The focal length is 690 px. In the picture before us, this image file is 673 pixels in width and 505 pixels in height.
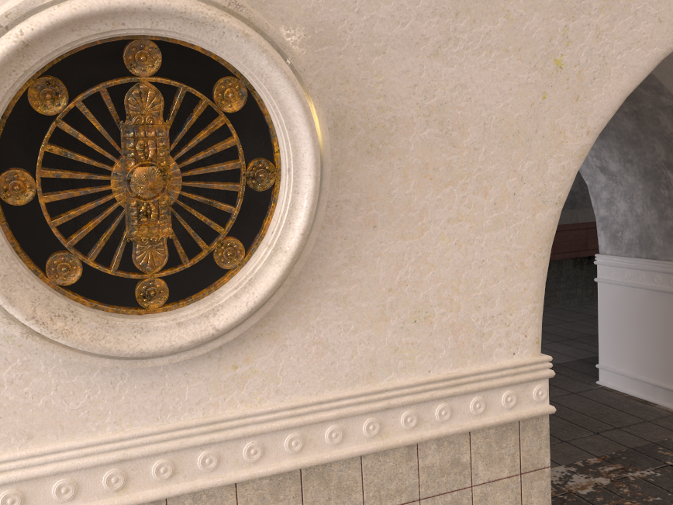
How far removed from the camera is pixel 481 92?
250 cm

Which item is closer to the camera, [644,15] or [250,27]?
[250,27]

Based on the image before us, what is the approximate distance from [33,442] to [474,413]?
169cm

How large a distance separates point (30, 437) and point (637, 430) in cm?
458

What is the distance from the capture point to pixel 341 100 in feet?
7.58

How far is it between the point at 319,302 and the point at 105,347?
2.55 ft

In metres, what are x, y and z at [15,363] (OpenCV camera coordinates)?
(-1.02, 0.35, 2.17)

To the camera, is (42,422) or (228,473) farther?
(228,473)

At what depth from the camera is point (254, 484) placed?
2.53 metres

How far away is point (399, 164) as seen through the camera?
2504 mm

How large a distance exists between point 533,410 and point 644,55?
1527 millimetres

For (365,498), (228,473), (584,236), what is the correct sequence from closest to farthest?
1. (228,473)
2. (365,498)
3. (584,236)

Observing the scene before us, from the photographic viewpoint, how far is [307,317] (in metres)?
2.54

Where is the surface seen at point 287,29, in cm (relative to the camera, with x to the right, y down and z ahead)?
(-15, -69, 212)

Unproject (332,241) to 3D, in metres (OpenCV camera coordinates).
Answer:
(-0.02, -0.04, 2.50)

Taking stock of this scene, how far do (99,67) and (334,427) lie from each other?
1.56 m

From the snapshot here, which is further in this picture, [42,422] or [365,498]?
[365,498]

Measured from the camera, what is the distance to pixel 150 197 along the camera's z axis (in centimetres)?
216

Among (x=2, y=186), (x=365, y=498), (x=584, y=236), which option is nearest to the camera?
(x=2, y=186)

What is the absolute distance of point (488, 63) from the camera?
246 centimetres

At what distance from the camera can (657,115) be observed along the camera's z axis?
519cm

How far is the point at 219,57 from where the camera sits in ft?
6.77

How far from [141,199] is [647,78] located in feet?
13.4
